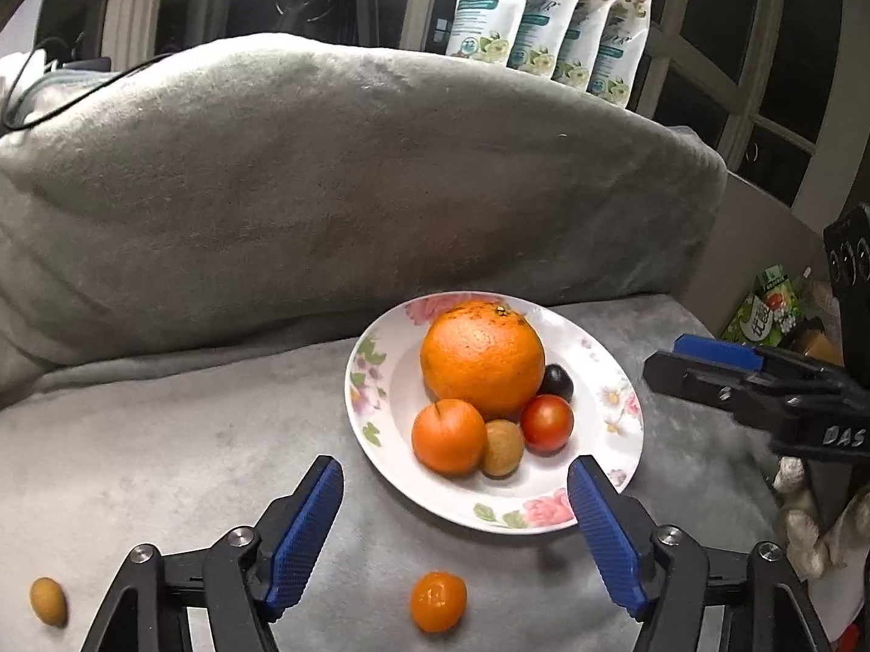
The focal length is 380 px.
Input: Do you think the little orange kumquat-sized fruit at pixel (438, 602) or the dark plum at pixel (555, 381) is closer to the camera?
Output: little orange kumquat-sized fruit
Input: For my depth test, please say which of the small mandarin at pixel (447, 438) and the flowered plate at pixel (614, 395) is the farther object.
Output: flowered plate
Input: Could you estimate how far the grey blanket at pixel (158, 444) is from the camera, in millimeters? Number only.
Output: 167
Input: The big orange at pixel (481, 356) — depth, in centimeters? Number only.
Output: 19
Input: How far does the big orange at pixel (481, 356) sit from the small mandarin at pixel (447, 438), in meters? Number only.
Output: 0.05
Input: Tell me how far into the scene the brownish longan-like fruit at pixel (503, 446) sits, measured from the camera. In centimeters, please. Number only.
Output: 19
